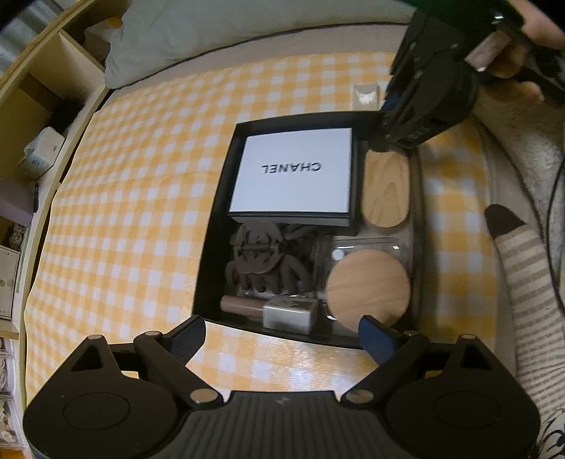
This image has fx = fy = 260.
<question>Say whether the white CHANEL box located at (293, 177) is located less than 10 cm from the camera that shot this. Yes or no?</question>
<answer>No</answer>
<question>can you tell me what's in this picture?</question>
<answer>a black open box holding a white chanel box and other small items sits on a yellow and white checked cloth, with black gripper fingers at the bottom and a hand holding another black device at the top right.</answer>
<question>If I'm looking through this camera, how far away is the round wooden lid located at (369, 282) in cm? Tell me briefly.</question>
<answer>Approximately 19.7 cm.</answer>
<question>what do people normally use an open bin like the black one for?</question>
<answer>it's for holding and organizing small items.</answer>
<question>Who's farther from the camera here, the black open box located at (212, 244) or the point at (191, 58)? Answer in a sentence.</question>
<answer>I'd go with the point at (191, 58).</answer>
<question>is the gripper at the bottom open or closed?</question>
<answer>it's open</answer>
